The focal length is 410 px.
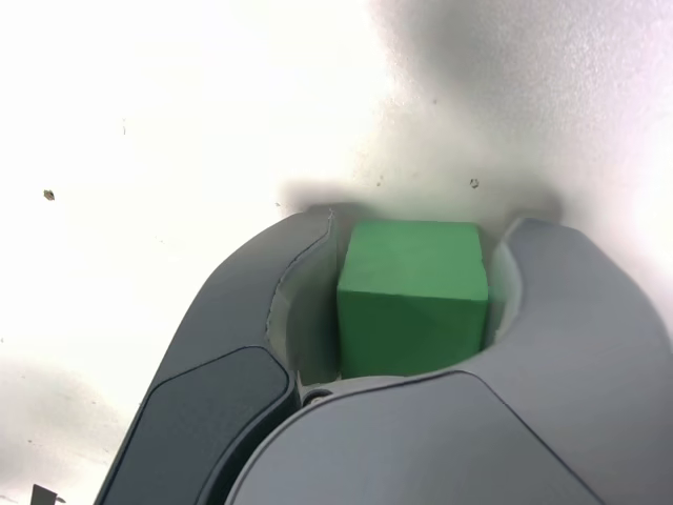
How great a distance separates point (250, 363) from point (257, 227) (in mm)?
86

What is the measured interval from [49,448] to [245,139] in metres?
0.29

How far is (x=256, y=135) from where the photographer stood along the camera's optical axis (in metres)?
0.13

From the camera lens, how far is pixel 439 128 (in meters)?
0.12

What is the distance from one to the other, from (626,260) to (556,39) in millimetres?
72

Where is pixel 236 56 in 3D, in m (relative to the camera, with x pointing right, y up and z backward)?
(-0.029, 0.058, -0.120)

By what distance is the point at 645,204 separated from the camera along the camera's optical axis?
0.392 feet

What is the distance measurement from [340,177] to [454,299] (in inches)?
2.21

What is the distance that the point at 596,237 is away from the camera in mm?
127

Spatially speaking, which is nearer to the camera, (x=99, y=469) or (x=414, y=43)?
(x=414, y=43)

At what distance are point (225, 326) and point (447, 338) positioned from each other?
2.30 inches

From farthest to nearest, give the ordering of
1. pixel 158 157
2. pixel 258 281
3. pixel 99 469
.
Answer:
pixel 99 469 > pixel 158 157 > pixel 258 281

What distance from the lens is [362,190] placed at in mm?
135

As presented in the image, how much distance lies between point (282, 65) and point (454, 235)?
0.237 feet

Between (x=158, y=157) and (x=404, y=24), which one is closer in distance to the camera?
(x=404, y=24)

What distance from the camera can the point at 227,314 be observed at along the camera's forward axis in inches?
3.29

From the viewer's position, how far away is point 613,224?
124 mm

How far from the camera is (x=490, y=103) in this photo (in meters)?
0.11

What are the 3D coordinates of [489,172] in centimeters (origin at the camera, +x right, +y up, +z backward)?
(4.7, 2.5, -12.4)

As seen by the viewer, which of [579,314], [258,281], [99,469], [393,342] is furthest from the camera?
[99,469]

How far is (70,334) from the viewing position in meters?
0.21

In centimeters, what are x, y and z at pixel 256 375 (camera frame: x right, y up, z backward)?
(-1.3, -2.1, -7.0)
